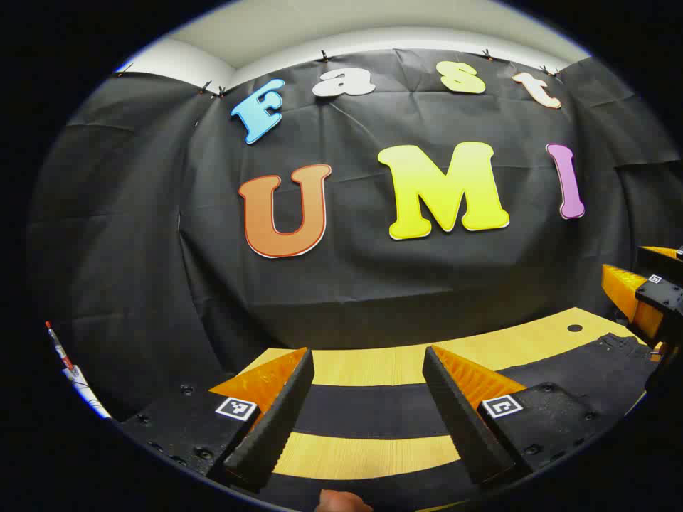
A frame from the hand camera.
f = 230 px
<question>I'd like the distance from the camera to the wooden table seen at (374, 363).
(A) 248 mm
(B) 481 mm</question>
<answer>(B)</answer>
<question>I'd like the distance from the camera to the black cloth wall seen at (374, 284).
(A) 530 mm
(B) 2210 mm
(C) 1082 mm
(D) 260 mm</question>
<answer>(A)</answer>
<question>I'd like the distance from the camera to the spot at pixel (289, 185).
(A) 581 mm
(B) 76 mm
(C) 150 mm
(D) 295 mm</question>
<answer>(A)</answer>
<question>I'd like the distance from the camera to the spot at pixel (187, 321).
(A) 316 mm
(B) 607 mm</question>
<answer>(B)</answer>
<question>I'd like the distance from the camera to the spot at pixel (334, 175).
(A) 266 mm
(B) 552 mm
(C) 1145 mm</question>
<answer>(B)</answer>
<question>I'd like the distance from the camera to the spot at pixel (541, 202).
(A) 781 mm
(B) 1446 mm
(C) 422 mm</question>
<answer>(C)</answer>
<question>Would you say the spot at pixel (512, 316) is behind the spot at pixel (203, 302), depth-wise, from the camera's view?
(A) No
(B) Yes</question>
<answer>(A)</answer>
